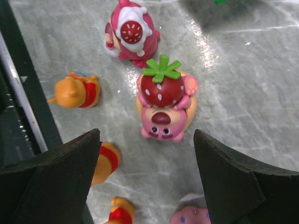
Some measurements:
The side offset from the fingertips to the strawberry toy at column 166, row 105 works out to 1.4 centimetres to the right.
